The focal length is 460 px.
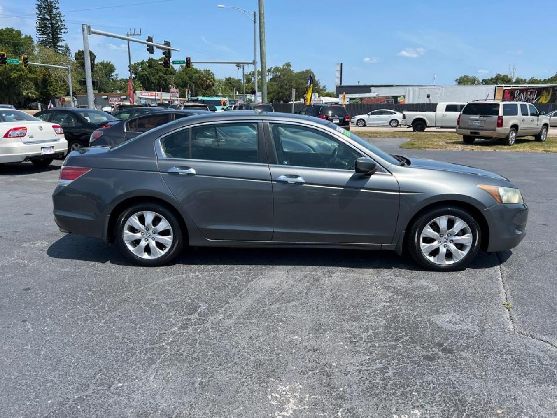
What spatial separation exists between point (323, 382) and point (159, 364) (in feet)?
3.62

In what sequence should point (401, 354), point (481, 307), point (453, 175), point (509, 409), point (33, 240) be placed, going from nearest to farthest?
point (509, 409) < point (401, 354) < point (481, 307) < point (453, 175) < point (33, 240)

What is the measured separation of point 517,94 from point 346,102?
22.0 meters

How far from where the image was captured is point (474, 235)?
458 centimetres

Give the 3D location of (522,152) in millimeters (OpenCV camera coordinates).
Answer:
(8739, -2008, 16476)

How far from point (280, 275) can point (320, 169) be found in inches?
44.9

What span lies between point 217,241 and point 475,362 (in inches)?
104

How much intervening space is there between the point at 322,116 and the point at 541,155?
9.77 m

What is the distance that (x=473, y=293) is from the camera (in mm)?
4208

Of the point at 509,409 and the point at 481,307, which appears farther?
the point at 481,307

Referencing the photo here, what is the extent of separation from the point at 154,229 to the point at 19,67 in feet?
224

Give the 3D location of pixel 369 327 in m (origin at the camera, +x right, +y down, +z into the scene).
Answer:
(0.71, 0.93, 3.58)

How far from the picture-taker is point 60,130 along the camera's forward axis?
11245mm

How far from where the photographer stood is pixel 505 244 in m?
4.65

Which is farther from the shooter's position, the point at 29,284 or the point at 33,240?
the point at 33,240

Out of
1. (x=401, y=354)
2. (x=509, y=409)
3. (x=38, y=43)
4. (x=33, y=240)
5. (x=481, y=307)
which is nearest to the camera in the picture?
(x=509, y=409)

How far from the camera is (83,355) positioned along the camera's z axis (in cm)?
317

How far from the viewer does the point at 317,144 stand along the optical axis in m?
4.65

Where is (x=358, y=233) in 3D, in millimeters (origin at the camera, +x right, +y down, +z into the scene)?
(805, 244, 4591)

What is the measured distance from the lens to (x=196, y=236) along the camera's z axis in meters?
4.71

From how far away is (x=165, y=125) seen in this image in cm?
490

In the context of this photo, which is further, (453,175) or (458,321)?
(453,175)

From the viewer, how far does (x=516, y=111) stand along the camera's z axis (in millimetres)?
18754
